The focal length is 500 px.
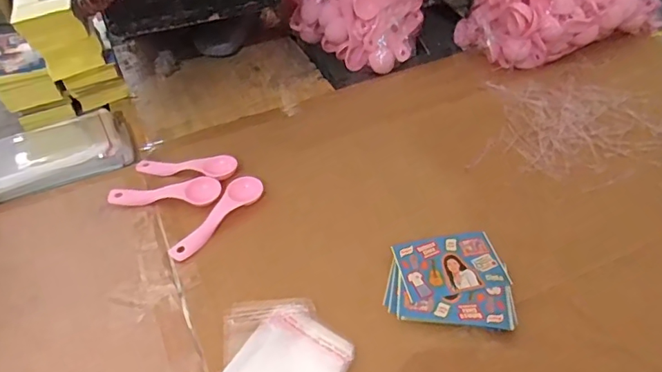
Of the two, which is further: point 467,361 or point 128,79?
point 128,79

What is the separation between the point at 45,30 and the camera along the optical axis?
20.64 inches

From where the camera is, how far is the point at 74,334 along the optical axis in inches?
15.90

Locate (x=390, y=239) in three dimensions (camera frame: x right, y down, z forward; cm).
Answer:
(5.6, 5.0, 46.1)

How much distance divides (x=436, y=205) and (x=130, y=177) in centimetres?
32.7

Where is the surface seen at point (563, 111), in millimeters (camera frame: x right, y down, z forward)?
(278, -89, 593)

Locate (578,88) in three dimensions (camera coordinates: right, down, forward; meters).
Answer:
(0.311, -0.122, 0.621)

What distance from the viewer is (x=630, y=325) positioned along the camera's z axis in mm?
419

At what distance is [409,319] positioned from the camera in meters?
0.41

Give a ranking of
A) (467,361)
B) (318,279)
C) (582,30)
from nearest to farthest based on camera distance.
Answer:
(467,361) → (318,279) → (582,30)

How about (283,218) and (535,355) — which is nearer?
(535,355)

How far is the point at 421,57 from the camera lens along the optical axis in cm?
72.9

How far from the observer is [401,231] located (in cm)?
46.4

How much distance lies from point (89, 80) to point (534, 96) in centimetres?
54.8

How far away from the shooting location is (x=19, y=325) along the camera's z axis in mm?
412

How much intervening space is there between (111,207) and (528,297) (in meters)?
0.41

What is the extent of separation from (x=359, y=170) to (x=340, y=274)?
0.12 m

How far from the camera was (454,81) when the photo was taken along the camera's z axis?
64.5cm

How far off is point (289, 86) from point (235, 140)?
0.13 m

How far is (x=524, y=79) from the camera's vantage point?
63.4 centimetres

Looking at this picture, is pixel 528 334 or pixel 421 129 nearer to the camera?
pixel 528 334

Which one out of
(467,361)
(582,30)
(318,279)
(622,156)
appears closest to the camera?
(467,361)

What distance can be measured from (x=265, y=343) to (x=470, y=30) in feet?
1.68
